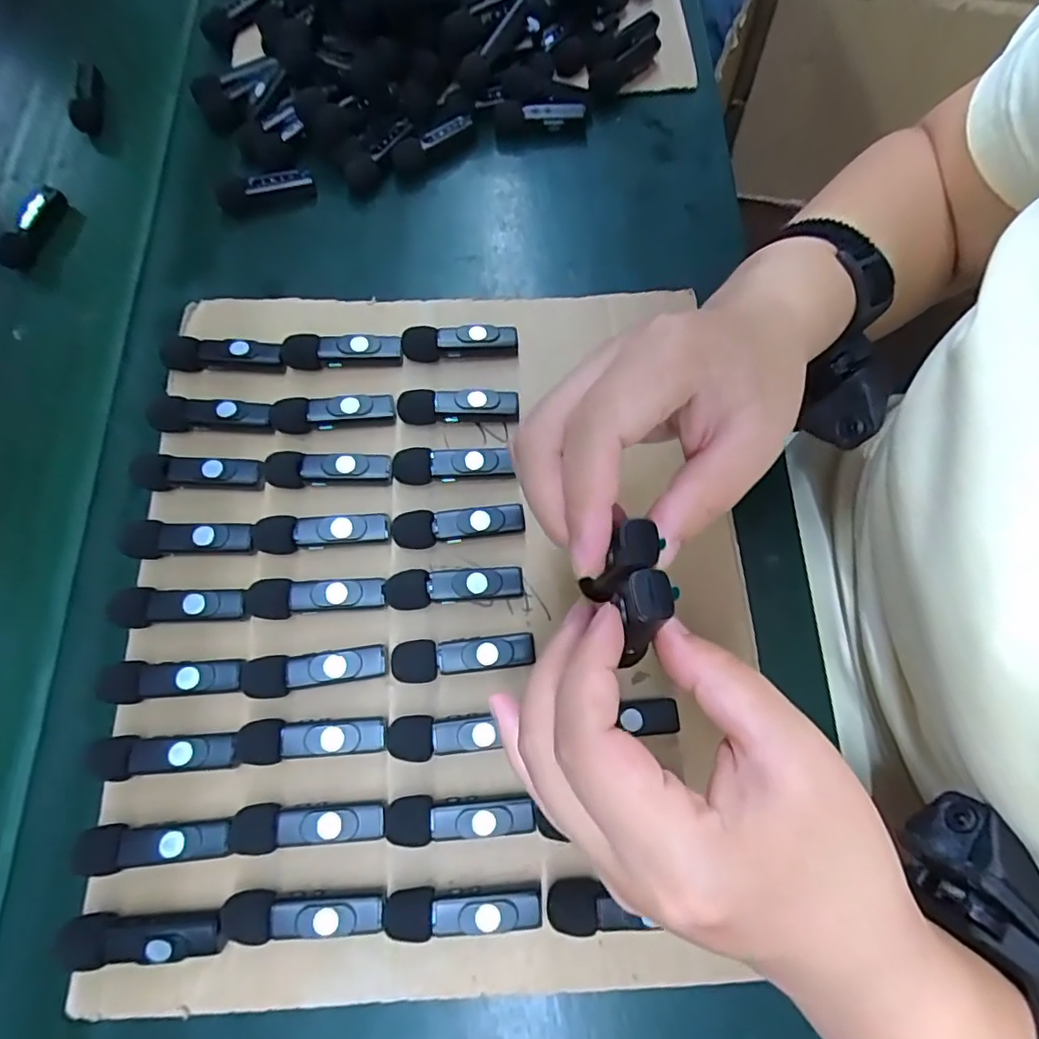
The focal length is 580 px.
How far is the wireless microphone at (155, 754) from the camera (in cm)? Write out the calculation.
Edge pixels: (91, 761), (235, 749)
Real size across the view: about 6.4 cm
Apparent size = sqrt((235 - 91)^2 + (761 - 749)^2) = 144 px
Distance from the camera = focal length * real size / apparent size = 580 * 6.4 / 144 = 25.8 cm
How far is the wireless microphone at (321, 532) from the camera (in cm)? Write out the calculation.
Edge pixels: (252, 535), (389, 533)
Real size across the view: about 6.9 cm
Apparent size = sqrt((389 - 252)^2 + (535 - 533)^2) = 137 px
Distance from the camera = focal length * real size / apparent size = 580 * 6.9 / 137 = 29.2 cm
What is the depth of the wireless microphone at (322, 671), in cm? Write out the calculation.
Edge pixels: (241, 680), (387, 665)
Real size across the view: about 6.9 cm
Apparent size = sqrt((387 - 241)^2 + (680 - 665)^2) = 147 px
Distance from the camera = focal length * real size / apparent size = 580 * 6.9 / 147 = 27.2 cm
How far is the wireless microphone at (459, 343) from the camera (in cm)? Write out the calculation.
Edge pixels: (401, 345), (518, 341)
Real size across the view: about 6.6 cm
Apparent size = sqrt((518 - 401)^2 + (345 - 341)^2) = 117 px
Distance from the camera = focal length * real size / apparent size = 580 * 6.6 / 117 = 32.7 cm
